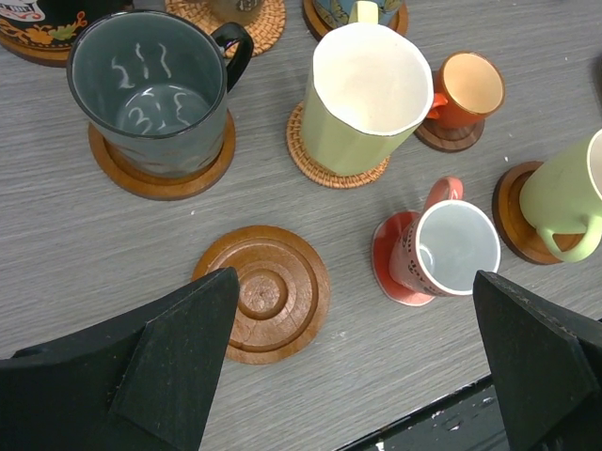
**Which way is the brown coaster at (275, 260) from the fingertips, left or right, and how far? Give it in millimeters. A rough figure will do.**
67 millimetres to the left

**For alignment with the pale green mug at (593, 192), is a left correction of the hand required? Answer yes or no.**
no

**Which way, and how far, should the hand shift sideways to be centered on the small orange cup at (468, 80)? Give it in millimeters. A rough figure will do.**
100 millimetres to the right

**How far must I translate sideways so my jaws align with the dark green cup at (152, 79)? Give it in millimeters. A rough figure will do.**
151 millimetres to the left

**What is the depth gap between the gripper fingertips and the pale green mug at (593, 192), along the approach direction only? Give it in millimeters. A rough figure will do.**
about 140 millimetres

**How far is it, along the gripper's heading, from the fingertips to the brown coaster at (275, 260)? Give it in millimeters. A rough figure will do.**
about 109 millimetres

